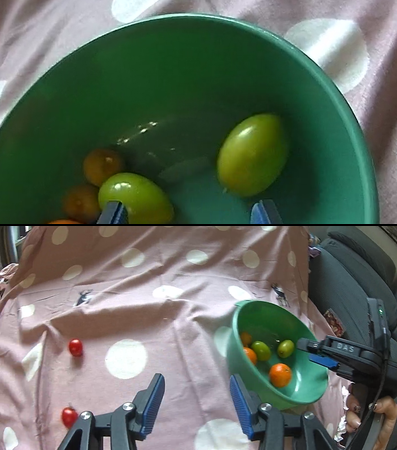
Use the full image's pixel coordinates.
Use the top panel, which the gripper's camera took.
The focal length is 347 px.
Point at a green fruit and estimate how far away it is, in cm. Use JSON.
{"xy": [253, 155], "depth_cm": 17.6}
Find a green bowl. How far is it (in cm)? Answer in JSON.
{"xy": [339, 104], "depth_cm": 11.8}
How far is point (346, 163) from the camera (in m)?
0.12
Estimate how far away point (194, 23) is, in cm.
16.8
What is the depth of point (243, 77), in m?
0.18
